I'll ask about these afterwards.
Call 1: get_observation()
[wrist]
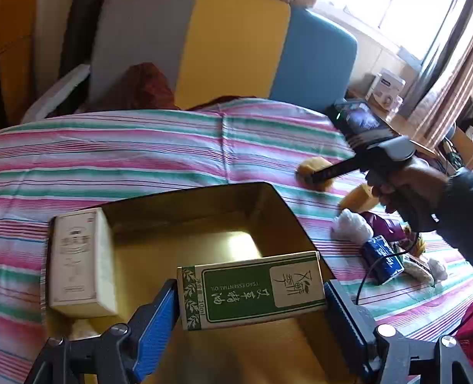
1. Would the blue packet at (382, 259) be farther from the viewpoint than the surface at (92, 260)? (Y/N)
Y
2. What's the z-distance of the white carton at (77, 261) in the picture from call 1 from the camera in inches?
6.7
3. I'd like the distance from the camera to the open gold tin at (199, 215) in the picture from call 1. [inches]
11.8
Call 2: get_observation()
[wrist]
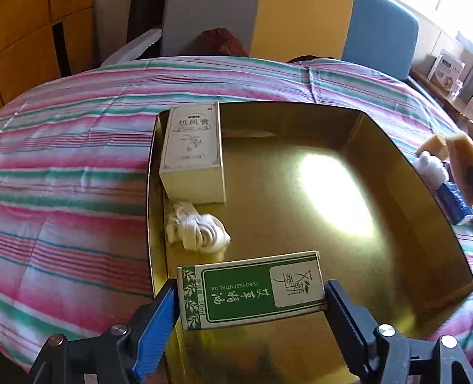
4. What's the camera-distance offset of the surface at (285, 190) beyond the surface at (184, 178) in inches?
2.3
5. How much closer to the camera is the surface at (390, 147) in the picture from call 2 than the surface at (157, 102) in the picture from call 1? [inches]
18.8
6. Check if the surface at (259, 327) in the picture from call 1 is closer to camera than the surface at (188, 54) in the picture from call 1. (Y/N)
Y
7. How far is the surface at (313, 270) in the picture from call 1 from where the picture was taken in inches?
4.2
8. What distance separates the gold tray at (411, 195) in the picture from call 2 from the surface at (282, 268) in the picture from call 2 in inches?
8.7
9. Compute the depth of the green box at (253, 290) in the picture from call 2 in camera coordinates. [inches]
4.1
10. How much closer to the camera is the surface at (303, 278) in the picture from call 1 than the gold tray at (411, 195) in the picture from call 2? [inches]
4.7
